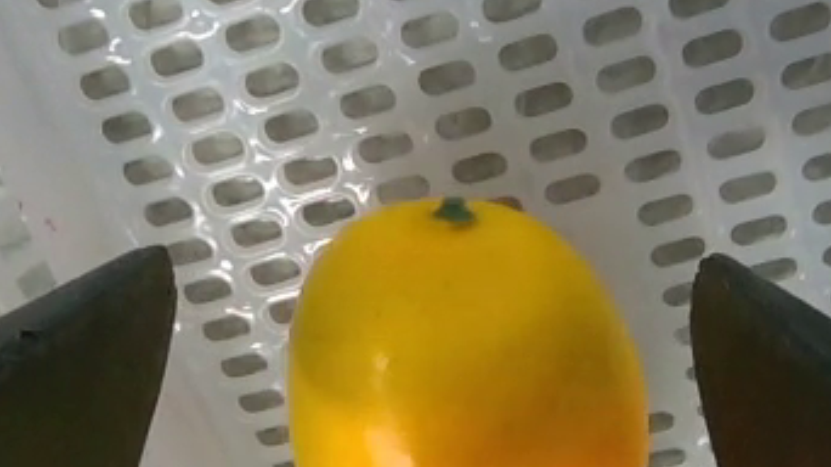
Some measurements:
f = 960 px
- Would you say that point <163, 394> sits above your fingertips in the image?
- No.
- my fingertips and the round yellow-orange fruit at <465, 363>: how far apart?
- 15 mm.
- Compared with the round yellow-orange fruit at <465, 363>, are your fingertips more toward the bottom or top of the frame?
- Top.
